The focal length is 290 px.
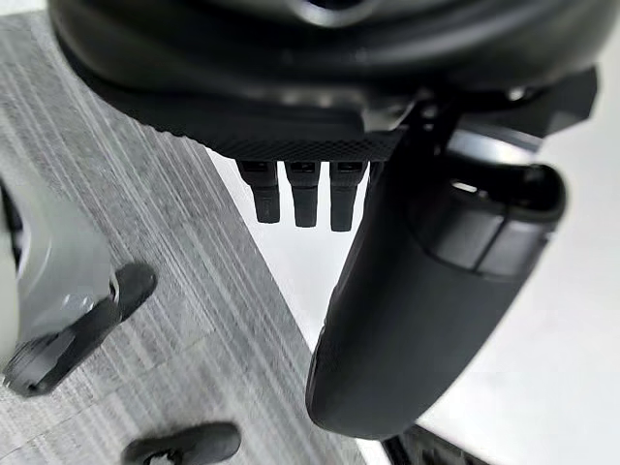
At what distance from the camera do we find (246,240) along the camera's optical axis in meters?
0.614

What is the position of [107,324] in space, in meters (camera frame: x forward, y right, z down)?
(0.236, -0.178, 0.063)

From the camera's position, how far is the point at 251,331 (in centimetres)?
60.0

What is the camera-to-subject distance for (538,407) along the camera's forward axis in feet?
0.711

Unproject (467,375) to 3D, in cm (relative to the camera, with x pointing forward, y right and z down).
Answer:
(26.6, 13.0, 11.7)

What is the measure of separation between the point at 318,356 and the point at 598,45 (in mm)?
78

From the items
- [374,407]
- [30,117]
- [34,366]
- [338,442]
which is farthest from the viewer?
[338,442]

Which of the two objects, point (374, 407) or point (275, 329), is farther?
point (275, 329)

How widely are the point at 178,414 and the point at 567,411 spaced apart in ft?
1.901

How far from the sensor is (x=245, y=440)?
57.5 centimetres

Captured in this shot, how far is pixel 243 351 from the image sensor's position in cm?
59.0

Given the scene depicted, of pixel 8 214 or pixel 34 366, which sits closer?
pixel 8 214

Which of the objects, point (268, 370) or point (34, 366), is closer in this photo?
point (34, 366)

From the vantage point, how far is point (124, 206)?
52.5 centimetres

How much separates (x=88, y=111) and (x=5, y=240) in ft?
1.761

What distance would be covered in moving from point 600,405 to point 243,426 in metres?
0.581

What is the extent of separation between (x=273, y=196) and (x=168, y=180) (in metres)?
0.520

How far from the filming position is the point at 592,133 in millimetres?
121

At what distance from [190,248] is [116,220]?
0.130 m

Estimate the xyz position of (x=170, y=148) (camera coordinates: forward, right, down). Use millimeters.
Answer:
(568, -301, -193)

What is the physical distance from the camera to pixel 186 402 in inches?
21.12

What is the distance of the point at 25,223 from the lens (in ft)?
0.440

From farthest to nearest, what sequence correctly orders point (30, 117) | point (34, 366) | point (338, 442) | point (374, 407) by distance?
point (338, 442)
point (30, 117)
point (34, 366)
point (374, 407)
